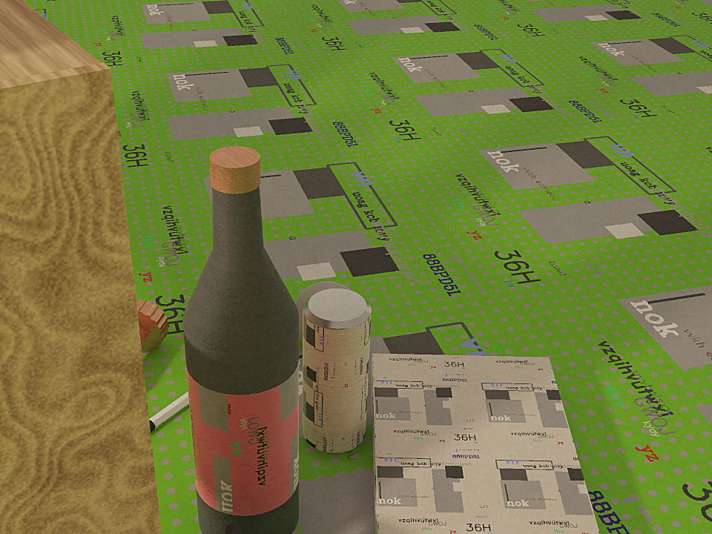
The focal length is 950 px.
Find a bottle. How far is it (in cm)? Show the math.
Location: (242, 366)
Edges: (184, 340), (298, 340)
Size in the image = 298 - 184 = 114 px
Real size ≈ 7.4 cm
Distance from the camera = focal length × real size / size in the image = 950 × 7.4 / 114 = 61.7 cm
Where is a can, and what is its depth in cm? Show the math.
Location: (335, 369)
Edges: (337, 288), (337, 453)
Size in the image = 453 - 288 = 165 px
Real size ≈ 13.9 cm
Distance from the camera = focal length × real size / size in the image = 950 × 13.9 / 165 = 80.0 cm
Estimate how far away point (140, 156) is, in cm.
124.9
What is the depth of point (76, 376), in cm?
48.8
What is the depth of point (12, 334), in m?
0.455
